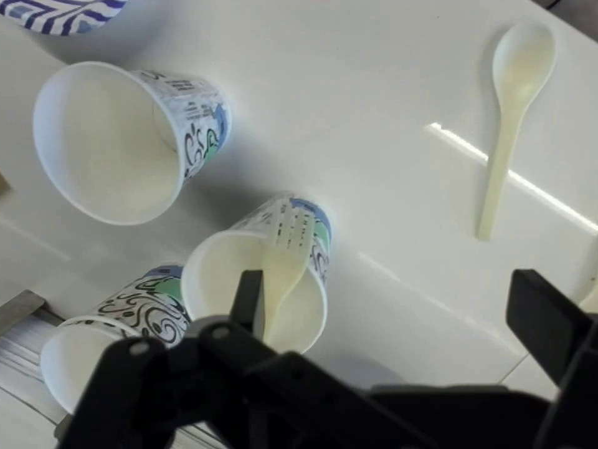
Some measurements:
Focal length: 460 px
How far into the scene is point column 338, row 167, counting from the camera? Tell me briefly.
342 millimetres or so.
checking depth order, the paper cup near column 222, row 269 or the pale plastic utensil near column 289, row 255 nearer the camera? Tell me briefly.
The pale plastic utensil, I think.
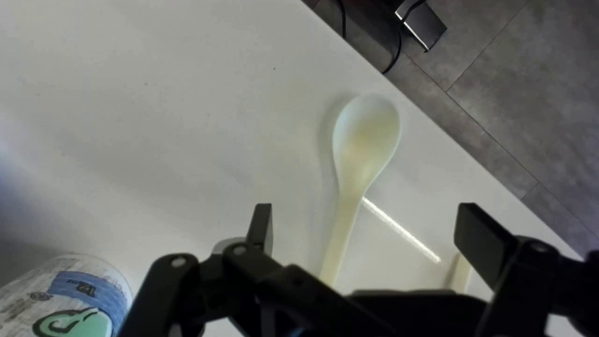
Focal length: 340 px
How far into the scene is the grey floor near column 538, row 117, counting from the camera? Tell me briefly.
1043 millimetres or so.
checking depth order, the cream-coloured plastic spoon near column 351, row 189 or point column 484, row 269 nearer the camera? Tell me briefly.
Point column 484, row 269, I think.
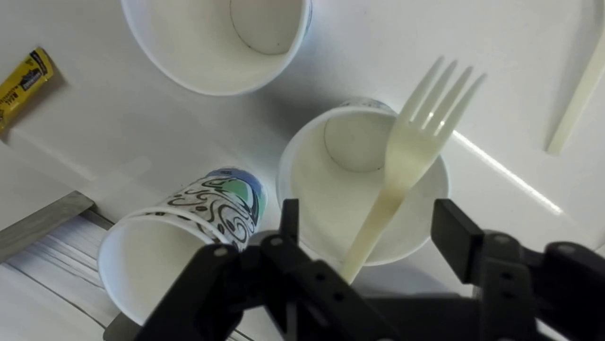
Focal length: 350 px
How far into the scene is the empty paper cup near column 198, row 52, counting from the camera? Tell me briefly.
194 millimetres or so.
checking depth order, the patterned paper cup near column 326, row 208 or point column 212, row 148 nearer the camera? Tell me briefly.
The patterned paper cup near column 326, row 208, I think.
